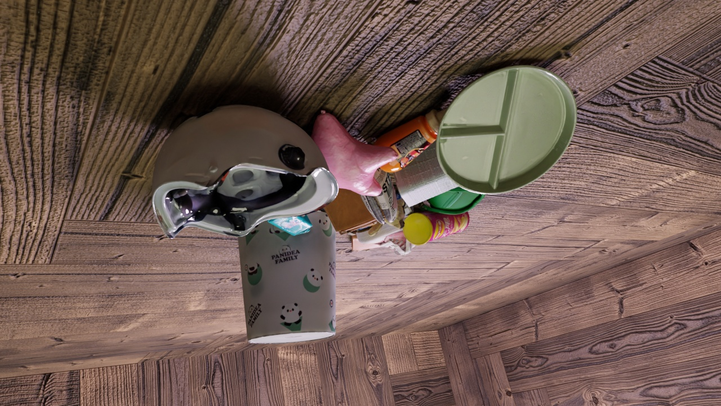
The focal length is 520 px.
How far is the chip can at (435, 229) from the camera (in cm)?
120.3
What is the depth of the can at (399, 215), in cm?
115.4
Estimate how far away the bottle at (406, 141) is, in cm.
85.9
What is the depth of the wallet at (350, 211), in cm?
103.4
